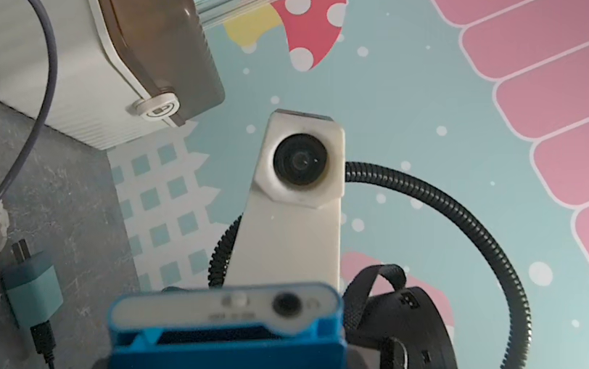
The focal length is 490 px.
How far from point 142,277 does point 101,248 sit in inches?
7.01

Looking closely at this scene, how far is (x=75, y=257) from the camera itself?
0.520 m

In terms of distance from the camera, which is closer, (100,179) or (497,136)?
(100,179)

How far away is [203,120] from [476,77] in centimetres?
45.2

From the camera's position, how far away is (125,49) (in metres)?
0.426

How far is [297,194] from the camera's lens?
19.1 cm

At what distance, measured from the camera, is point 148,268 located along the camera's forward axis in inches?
30.40

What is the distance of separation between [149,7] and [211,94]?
22.4 centimetres

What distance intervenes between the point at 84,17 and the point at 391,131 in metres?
0.532

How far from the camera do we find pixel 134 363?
3.32 inches

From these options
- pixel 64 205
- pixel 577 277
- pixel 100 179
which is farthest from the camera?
pixel 577 277

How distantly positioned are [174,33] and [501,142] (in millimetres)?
562

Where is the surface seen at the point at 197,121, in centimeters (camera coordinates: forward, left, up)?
(82.4, 17.1, 10.5)

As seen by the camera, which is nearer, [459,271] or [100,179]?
[100,179]

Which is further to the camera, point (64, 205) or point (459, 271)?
point (459, 271)

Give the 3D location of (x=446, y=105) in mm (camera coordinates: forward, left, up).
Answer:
(821, -237, 125)

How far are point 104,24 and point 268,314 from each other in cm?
39.6

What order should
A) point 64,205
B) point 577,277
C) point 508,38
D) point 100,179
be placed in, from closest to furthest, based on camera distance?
1. point 64,205
2. point 100,179
3. point 577,277
4. point 508,38

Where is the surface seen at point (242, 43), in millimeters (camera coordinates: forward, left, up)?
(855, 97, 241)

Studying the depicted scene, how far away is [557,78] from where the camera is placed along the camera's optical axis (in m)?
0.825

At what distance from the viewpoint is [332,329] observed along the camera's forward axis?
9.0cm

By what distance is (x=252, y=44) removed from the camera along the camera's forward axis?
0.855 m

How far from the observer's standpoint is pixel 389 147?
2.649 ft
